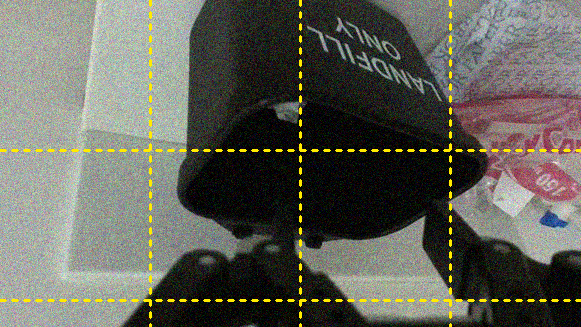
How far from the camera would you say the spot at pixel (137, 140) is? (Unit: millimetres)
428

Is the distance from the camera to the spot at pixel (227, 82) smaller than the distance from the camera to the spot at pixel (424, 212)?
yes

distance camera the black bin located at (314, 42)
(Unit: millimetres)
232

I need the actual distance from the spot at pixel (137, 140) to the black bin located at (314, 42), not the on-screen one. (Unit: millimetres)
263

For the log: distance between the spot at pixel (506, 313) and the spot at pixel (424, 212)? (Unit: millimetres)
235

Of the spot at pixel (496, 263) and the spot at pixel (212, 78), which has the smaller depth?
spot at pixel (496, 263)

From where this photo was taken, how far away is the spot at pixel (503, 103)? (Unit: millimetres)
406

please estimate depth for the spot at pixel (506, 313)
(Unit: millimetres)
89

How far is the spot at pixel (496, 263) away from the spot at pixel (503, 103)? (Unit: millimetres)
335

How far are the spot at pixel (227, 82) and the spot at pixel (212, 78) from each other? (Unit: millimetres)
29

